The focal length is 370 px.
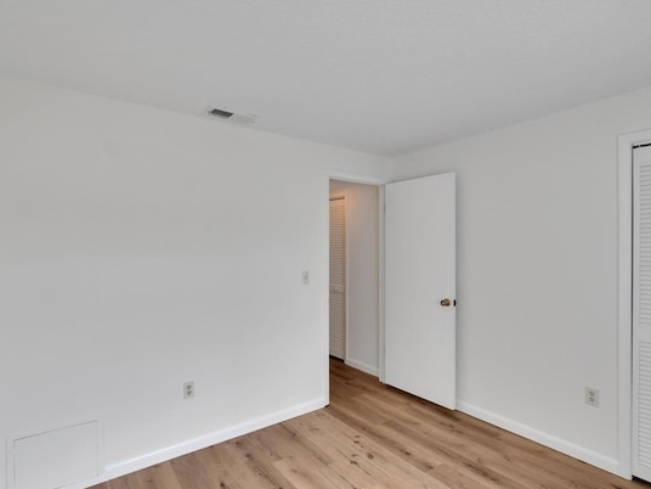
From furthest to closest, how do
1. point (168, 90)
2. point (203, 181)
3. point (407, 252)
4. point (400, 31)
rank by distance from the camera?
point (407, 252), point (203, 181), point (168, 90), point (400, 31)

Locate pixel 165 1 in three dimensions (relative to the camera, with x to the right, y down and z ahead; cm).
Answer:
(-61, -92, 141)

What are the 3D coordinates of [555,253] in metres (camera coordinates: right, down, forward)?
(1.62, 0.07, 2.63)

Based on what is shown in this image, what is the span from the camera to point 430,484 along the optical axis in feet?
7.21

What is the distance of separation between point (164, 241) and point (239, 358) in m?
1.04

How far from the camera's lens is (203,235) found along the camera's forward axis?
8.62 ft

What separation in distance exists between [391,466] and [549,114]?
2631 millimetres

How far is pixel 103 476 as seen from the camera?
7.17ft

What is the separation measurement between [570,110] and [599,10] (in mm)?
1209

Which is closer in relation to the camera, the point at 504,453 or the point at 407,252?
the point at 504,453

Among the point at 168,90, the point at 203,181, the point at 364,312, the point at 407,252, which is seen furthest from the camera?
the point at 364,312

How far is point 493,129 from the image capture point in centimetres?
297

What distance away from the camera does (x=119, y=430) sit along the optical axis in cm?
227

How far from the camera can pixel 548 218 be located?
267 centimetres

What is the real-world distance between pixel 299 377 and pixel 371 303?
135 centimetres

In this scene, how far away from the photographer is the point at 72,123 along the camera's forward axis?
215 centimetres

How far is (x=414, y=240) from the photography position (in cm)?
349

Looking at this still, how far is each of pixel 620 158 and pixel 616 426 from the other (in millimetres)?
1671

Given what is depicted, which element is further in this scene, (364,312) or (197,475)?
(364,312)

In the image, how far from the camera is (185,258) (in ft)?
8.34

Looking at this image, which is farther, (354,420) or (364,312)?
(364,312)

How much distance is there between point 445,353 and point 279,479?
173cm

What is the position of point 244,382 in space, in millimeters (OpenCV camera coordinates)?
(-624, 1063, 2821)
